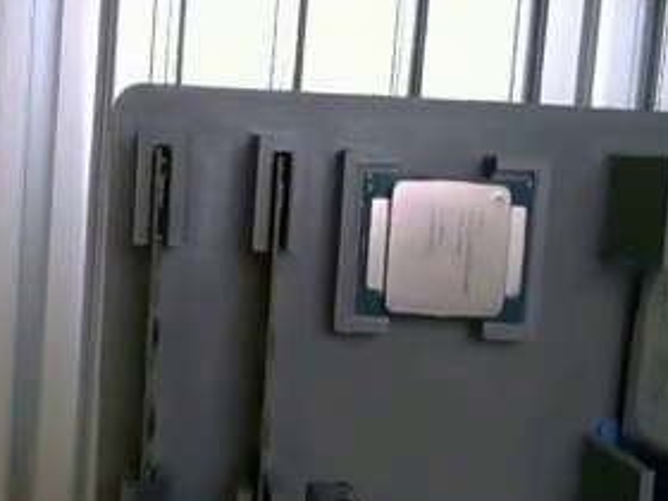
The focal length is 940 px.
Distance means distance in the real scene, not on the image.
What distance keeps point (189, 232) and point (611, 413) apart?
15.3cm

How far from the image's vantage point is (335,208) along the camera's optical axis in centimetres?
30.6

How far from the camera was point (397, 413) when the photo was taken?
1.044 ft

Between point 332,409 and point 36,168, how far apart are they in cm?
12.6

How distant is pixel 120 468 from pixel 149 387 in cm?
3.4

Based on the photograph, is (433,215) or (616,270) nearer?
(433,215)

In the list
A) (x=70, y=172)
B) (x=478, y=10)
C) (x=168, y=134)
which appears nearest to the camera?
(x=168, y=134)

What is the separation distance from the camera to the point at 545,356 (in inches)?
12.84

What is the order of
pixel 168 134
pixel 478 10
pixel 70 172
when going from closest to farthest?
1. pixel 168 134
2. pixel 70 172
3. pixel 478 10

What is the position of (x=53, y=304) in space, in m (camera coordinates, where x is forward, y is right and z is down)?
(0.302, -0.093, 0.018)

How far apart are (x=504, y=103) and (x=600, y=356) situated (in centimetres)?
8.9

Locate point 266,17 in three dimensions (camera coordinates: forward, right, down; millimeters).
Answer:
(307, -23, -76)

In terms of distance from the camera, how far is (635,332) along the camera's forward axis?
32.1 centimetres

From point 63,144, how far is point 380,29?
0.363 feet

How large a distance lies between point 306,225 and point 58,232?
0.081 metres

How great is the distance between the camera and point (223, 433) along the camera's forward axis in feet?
1.010

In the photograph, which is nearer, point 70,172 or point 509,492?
point 70,172

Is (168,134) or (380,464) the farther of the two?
(380,464)

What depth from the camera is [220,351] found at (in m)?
0.306

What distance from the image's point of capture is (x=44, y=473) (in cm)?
30.6

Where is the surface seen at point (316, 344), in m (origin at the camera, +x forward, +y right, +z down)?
(0.311, -0.007, 0.031)

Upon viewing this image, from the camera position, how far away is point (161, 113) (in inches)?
11.67

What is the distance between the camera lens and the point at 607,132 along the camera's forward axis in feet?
1.061
